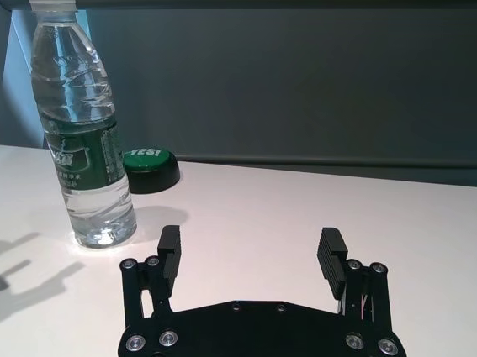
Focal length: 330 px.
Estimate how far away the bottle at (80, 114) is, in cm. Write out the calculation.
Real span ≈ 5.7 cm
Edge pixels: (42, 125), (114, 106)
Span in the image = √((114 - 42)² + (125 - 106)²) = 74 px
Depth = focal length · real span / span in the image = 330 · 5.7 / 74 = 25.4 cm
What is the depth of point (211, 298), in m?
0.27
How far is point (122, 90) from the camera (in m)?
0.95
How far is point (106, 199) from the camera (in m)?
0.30
